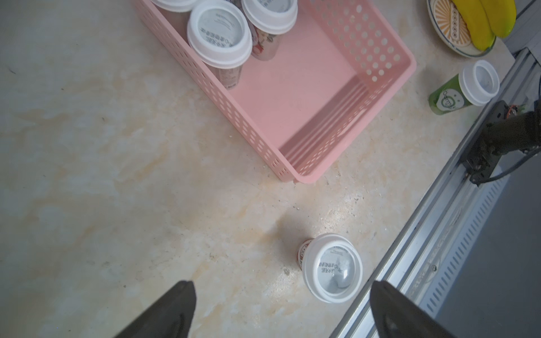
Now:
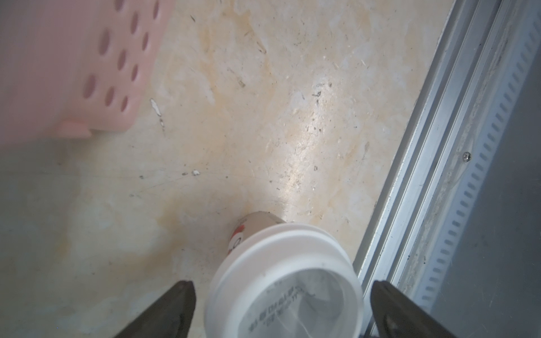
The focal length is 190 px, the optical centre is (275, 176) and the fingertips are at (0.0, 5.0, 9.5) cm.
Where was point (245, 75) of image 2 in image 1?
[329, 180]
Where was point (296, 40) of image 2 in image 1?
[353, 176]
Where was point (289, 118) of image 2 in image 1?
[342, 204]
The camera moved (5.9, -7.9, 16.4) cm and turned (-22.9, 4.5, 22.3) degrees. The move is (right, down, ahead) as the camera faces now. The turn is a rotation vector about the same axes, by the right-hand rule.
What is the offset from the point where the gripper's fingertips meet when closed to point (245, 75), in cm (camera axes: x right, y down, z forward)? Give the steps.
Same point in image 1: (329, 180)
Lens distortion: small
With the camera's turn undone = (329, 180) rotated by (22.9, -4.5, -22.3) degrees = (300, 83)
Parallax in x = 300 − 245 = 55 px
Pixels from centre = 300 − 275 = 25 px
Depth = (focal length × move right − pixels from centre × move ahead) / parallax = (190 × 5.9 − 25 × 16.4) / 55 = (1121 − 410) / 55 = 711 / 55 = 12.9 cm
Right of the camera ≈ -2.0 cm
Down from the camera ≈ -6.5 cm
From the fingertips = (right, down, depth) − fingertips = (-2.0, -6.5, 12.9) − (0.0, 5.0, 9.5) = (-2.0, -11.5, 3.4) cm
If I closed now, would that point be between the fingertips? no
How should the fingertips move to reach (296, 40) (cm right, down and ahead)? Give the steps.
Same point in image 1: (353, 176)
Lens distortion: small, but non-square pixels can throw off triangulation
Estimated depth ≈ 13.4 cm
Right of the camera ≈ 1.5 cm
Down from the camera ≈ -9.0 cm
From the fingertips = (right, down, depth) − fingertips = (1.5, -9.0, 13.4) − (0.0, 5.0, 9.5) = (1.5, -14.0, 3.9) cm
If I closed now, would that point be between the fingertips? no
